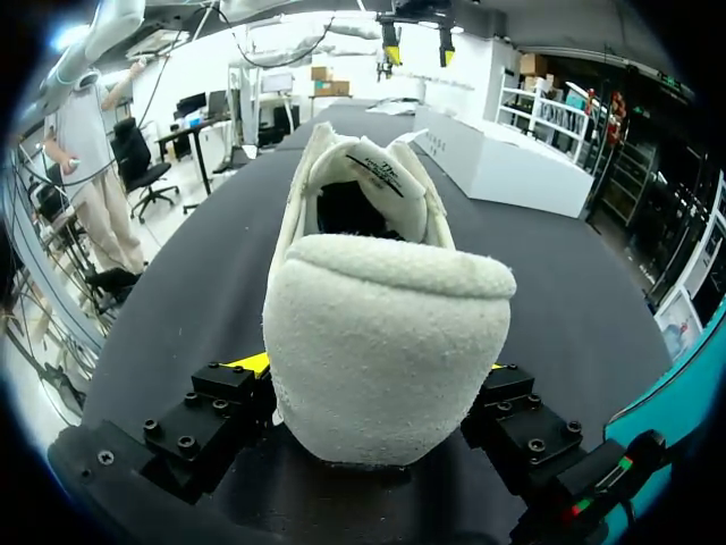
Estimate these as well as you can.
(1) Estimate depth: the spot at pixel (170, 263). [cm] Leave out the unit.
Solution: 19.0
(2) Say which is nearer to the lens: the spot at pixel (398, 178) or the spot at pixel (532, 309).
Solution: spot at pixel (398, 178)
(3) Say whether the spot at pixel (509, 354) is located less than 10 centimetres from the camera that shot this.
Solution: no
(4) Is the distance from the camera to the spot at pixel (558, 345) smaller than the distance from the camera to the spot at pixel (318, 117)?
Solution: yes
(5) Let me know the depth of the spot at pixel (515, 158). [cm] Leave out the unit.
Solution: 27.3
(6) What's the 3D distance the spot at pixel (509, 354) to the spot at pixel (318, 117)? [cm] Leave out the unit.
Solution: 104.1
